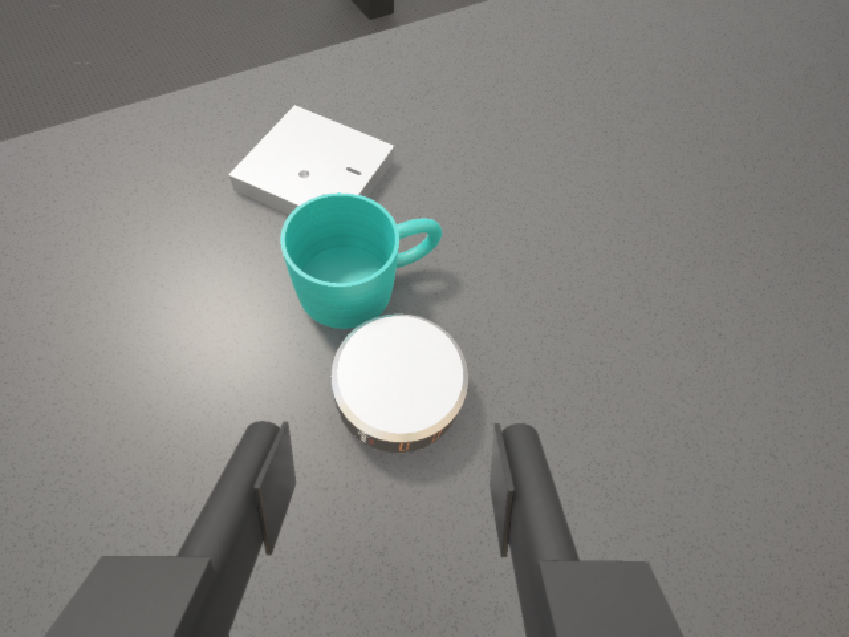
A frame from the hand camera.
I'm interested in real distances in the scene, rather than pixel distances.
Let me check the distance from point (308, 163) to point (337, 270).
Approximately 10.0 cm
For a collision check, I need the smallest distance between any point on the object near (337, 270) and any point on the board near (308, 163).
Approximately 1.1 cm
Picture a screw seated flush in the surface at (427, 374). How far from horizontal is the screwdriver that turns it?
Approximately 90 degrees
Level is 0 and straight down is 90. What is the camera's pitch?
Approximately 61 degrees
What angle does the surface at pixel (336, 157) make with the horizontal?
Approximately 0 degrees
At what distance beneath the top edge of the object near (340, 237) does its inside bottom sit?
Approximately 5.4 cm
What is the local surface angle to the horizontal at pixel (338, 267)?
Approximately 0 degrees
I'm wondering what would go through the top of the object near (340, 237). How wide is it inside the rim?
Approximately 7.0 cm
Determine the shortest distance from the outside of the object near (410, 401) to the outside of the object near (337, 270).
Approximately 1.1 cm
